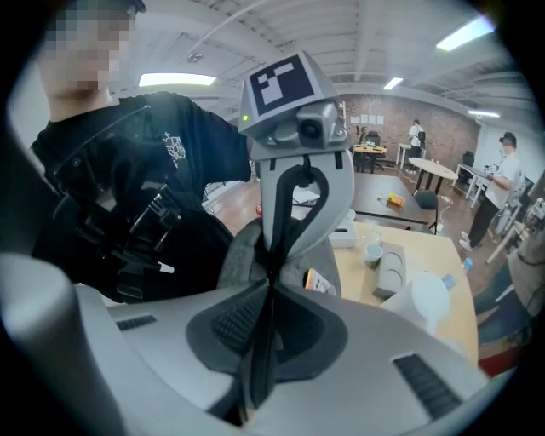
Is the spot at pixel (364,213) more distant from the camera than 50 cm?
[A] No
[B] Yes
B
Need depth of the spot at pixel (345,203) from the camera.
[A] 23.3 cm
[B] 9.2 cm
[C] 14.6 cm
B
Is the distance from the camera to the spot at pixel (277,253) greater than the distance to the spot at pixel (337,187)?
[A] Yes
[B] No
A
What is the direct line distance between the spot at pixel (339,191) and the spot at pixel (364,213)?
[A] 228.6 cm
[B] 360.7 cm
[C] 91.8 cm
[D] 144.9 cm
C
